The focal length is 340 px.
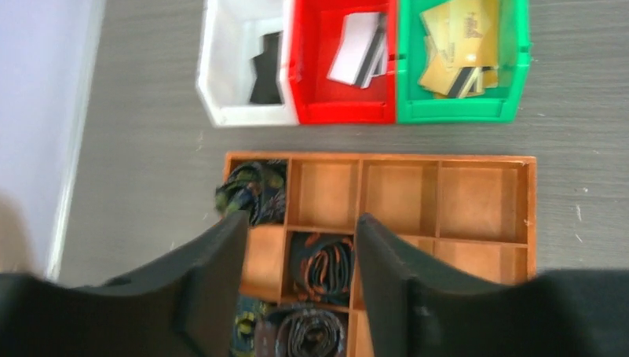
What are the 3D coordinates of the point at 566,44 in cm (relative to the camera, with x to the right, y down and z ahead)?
(28.0, -14.9, 38.1)

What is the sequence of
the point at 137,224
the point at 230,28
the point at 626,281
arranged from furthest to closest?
the point at 137,224
the point at 230,28
the point at 626,281

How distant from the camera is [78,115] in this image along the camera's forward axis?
587mm

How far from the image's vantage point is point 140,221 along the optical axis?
51.5 cm

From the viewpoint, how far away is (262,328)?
0.361m

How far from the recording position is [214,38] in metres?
0.435

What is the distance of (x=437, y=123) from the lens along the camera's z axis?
40.9 cm

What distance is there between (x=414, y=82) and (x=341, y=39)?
0.116 meters

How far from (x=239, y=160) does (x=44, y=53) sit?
1.526ft

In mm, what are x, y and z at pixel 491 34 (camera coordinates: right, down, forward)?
(204, -166, 393)

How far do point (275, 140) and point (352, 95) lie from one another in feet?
0.395

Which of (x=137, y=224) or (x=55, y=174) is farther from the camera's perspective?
(x=55, y=174)

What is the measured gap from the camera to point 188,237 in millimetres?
487

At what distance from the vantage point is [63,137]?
63.8 centimetres

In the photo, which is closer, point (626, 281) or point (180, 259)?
point (626, 281)

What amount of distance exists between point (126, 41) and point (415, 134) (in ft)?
1.658

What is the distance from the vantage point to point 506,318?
0.156 ft

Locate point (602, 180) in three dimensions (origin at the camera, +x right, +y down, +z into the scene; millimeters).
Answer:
(299, 2, 356)

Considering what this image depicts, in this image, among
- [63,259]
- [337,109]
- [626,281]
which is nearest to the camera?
[626,281]

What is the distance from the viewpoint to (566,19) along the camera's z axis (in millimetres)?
385

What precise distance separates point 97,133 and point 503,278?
2.066ft

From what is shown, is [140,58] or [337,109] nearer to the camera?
[337,109]

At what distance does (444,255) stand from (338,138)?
18.8 centimetres
